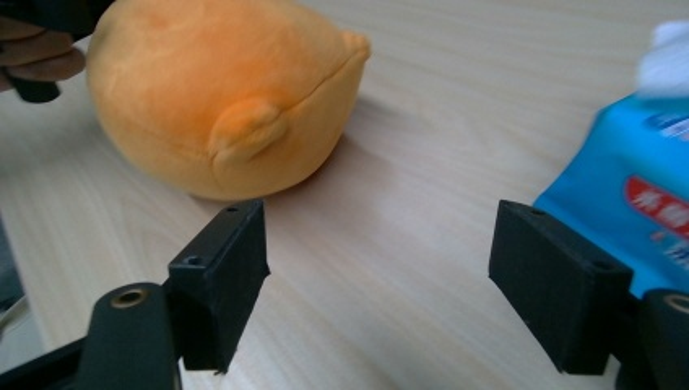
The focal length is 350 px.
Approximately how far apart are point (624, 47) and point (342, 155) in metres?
0.20

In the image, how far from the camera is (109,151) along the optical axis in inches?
10.91

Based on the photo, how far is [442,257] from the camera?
165 mm

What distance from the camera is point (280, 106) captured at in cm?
15.4

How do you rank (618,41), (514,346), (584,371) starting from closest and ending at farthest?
(584,371) < (514,346) < (618,41)

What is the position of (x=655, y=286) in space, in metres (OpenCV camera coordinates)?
(0.101, 0.029, 0.114)

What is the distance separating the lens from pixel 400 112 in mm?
237

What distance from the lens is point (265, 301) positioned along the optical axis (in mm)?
169

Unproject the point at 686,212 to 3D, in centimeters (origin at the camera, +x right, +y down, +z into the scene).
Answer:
(10.0, 0.5, 10.2)

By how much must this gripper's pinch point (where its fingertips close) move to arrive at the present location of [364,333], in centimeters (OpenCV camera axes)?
(0.0, 5.1, 3.8)

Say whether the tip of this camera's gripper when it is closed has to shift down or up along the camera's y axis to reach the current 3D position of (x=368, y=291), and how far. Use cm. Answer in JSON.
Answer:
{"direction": "down", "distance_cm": 3.6}

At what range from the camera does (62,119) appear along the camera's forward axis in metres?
0.33

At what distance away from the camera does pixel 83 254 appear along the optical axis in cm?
21.2

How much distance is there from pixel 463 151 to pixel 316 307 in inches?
4.72

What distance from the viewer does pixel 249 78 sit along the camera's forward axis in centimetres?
15.0

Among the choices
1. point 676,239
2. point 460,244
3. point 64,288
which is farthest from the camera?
point 64,288

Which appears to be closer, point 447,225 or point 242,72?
point 242,72

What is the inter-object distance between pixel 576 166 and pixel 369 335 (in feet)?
0.34

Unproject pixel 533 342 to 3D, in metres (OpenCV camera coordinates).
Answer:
(0.074, 0.056, 0.135)

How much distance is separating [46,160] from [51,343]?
183 millimetres

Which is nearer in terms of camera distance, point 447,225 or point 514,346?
point 514,346

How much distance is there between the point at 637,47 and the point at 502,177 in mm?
147

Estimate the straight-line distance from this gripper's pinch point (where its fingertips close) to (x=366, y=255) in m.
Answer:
0.07

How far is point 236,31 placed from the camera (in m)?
0.15

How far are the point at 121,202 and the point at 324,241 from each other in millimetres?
150

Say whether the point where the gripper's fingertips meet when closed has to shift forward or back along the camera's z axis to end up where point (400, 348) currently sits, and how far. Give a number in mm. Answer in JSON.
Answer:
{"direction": "forward", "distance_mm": 31}

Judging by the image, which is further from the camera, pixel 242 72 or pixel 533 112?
pixel 533 112
